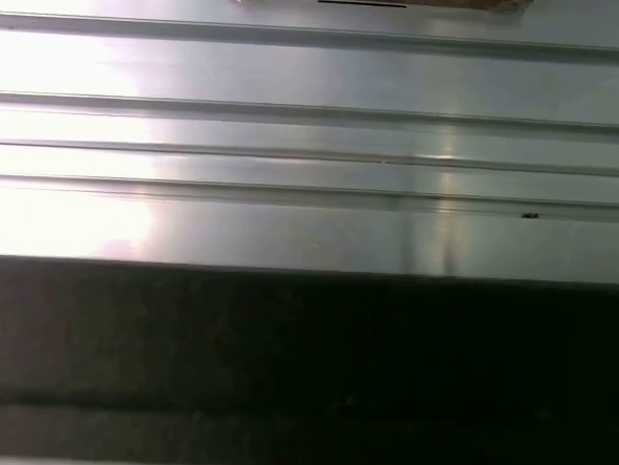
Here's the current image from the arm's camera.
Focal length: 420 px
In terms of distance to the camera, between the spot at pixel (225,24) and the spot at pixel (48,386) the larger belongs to the spot at pixel (225,24).
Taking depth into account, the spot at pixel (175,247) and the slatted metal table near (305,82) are 10.4 cm apart.
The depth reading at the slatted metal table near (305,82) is 20.7 cm.
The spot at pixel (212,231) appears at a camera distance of 20.5 cm.
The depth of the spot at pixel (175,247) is 20.4 cm.
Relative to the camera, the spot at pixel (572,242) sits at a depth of 21.0 cm.
